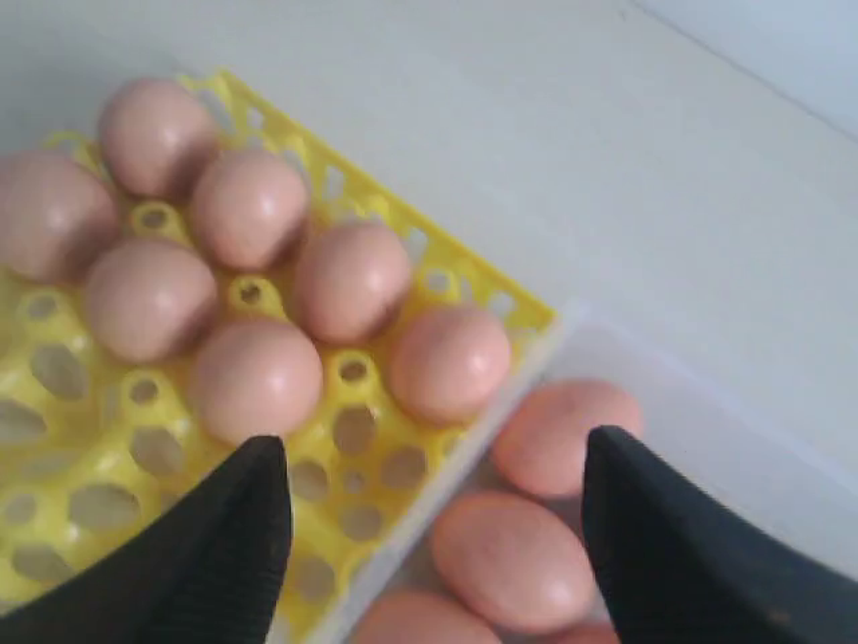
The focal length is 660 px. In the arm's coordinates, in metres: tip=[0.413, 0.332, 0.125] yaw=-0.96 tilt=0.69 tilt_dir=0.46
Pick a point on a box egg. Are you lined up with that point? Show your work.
Box egg: at (516, 556)
Where the gripper would land, going straight down: (379, 498)
Gap right in the image ≈ 0.045 m
Gap up in the image ≈ -0.018 m
Image right, in the arm's axes = (cos(yaw), sin(yaw)) = (cos(-0.96), sin(-0.96)) = (0.574, -0.819)
Image up, in the arm's axes = (-sin(yaw), cos(yaw)) = (0.819, 0.574)
Move = gap right × image right + gap up × image up = 0.045 × (0.574, -0.819) + (-0.018) × (0.819, 0.574) = (0.011, -0.047) m
Target = tip + move = (0.413, 0.332) + (0.011, -0.047) = (0.424, 0.285) m
Distance to move = √(0.011² + (-0.047)²) = 0.048 m
Lined up (within 0.02 m)? 0.048 ≥ 0.02, so no
